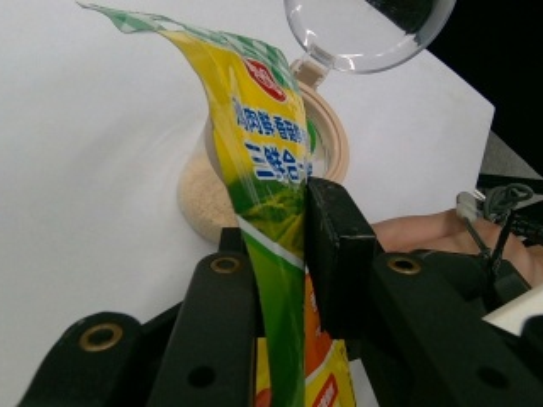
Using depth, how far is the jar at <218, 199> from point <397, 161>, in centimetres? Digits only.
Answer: 20.3
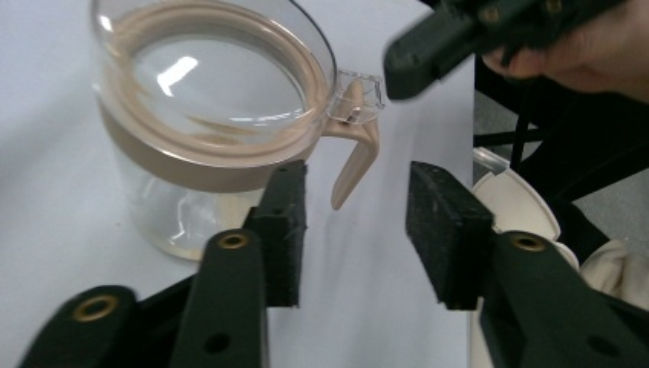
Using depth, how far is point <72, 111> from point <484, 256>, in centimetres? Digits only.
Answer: 22.0
